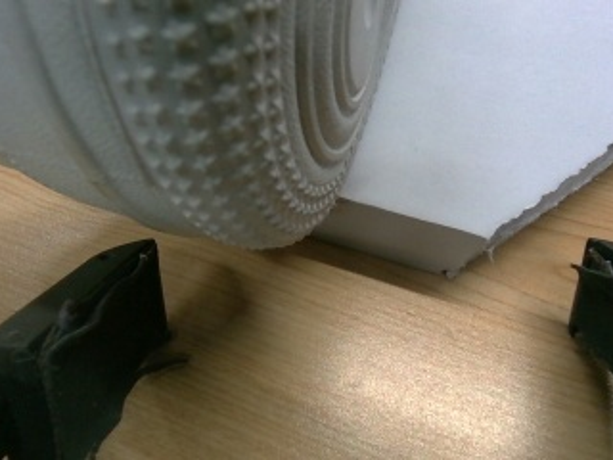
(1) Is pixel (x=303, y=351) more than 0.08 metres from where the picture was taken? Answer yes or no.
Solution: Yes.
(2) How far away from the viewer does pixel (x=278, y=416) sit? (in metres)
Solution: The camera is 0.090 metres from pixel (x=278, y=416).
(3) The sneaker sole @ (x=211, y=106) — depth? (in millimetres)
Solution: The depth is 40 millimetres.
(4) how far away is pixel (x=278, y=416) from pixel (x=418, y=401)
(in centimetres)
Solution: Somewhere around 3.1 centimetres.
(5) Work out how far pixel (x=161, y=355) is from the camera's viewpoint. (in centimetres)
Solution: Estimated at 9.9 centimetres.
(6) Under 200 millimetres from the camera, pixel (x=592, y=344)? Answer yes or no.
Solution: Yes.
